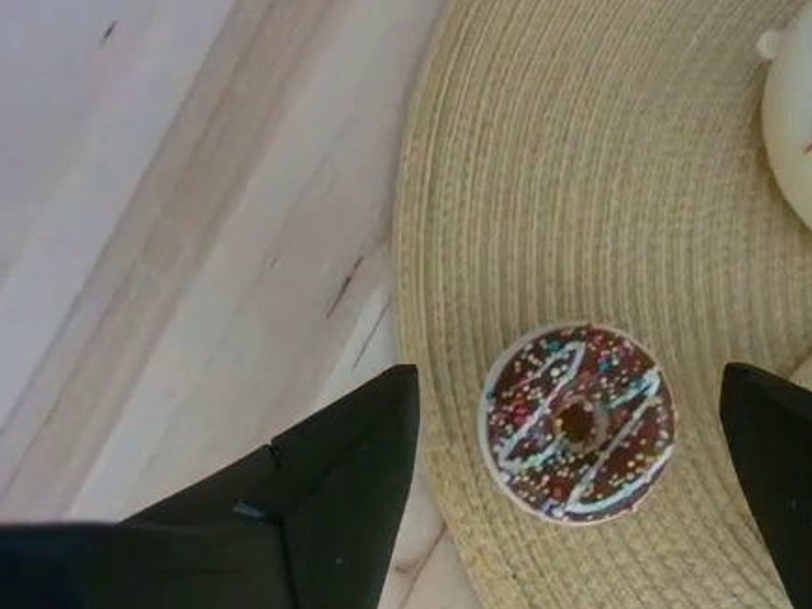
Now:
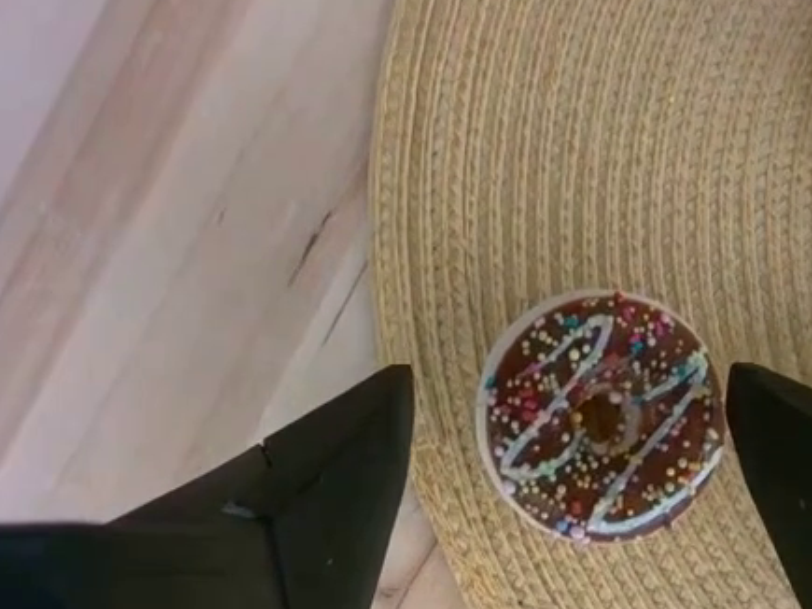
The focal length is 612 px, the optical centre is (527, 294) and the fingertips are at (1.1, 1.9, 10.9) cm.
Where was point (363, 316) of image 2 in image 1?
[386, 343]
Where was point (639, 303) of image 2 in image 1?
[606, 332]
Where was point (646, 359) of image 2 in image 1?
[611, 375]
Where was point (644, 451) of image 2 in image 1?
[611, 448]
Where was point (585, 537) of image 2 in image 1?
[564, 515]
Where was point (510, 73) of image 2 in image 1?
[505, 149]
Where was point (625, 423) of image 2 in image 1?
[596, 427]
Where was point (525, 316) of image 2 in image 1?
[517, 342]
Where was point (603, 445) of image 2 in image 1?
[579, 444]
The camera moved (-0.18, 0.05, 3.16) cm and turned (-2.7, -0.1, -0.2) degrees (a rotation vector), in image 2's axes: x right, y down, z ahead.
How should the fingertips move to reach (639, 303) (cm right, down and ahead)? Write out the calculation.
Match in image 1: (606, 332)
Lens distortion: small
With the camera's turn undone = (606, 332) rotated by (2.7, 0.1, 0.2) degrees = (607, 303)
Shift in x = 607 − 639 = -32 px
Pixels from centre = 607 − 527 = 80 px
Depth = (focal length × move right − pixels from centre × move ahead) ÷ shift = (612 × (-0.18) − 80 × 3.16) ÷ (-32) = (-110.16 − 252.8) ÷ (-32) = -362.96 ÷ (-32) = 11.3 cm
Right of the camera = (x − centre x) × depth ÷ focal length = (639 − 527) × 11.3 ÷ 612 = 2.1 cm
Down from the camera = (y − centre y) × depth ÷ focal length = (303 − 294) × 11.3 ÷ 612 = 0.2 cm
From the fingertips = (right, down, depth) − fingertips = (2.1, 0.2, 11.3) − (1.1, 1.9, 10.9) = (1.0, -1.7, 0.4) cm
Between the fingers? maybe
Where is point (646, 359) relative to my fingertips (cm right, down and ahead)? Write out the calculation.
Match in image 1: (611, 375)
Lens distortion: small
With the camera's turn undone = (611, 375) rotated by (2.7, 0.1, 0.2) degrees = (611, 346)
Shift in x = 611 − 646 = -35 px
Pixels from centre = 611 − 527 = 84 px
Depth = (focal length × move right − pixels from centre × move ahead) ÷ shift = (612 × (-0.18) − 84 × 3.16) ÷ (-35) = (-110.16 − 265.44) ÷ (-35) = -375.6 ÷ (-35) = 10.7 cm
Right of the camera = (x − centre x) × depth ÷ focal length = (646 − 527) × 10.7 ÷ 612 = 2.1 cm
Down from the camera = (y − centre y) × depth ÷ focal length = (359 − 294) × 10.7 ÷ 612 = 1.1 cm
From the fingertips = (right, down, depth) − fingertips = (2.1, 1.1, 10.7) − (1.1, 1.9, 10.9) = (1.0, -0.8, -0.2) cm
Between the fingers? yes
